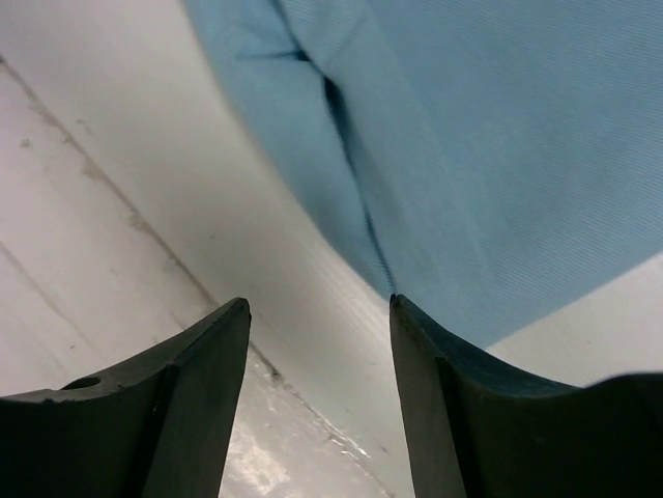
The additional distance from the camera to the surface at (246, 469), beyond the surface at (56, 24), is 4.1cm.
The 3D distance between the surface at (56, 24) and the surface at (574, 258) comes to 30.9cm.
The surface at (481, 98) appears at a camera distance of 19.5cm.
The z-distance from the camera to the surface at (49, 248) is 26.7cm.
